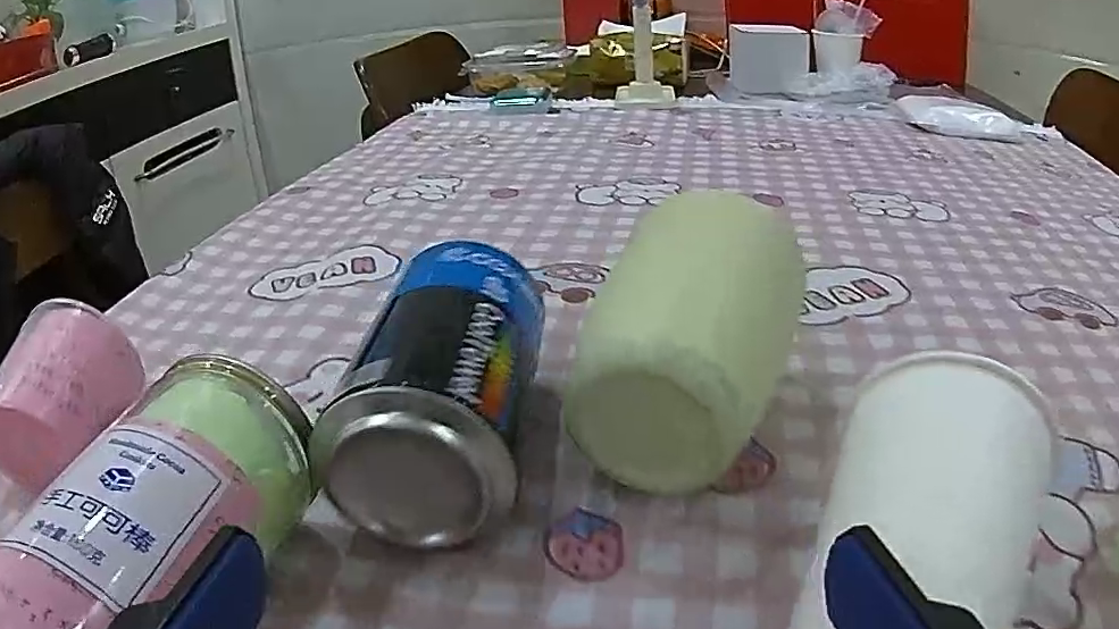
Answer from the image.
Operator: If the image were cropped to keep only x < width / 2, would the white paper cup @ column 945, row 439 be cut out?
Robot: yes
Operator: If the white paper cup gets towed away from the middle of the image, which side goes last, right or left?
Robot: left
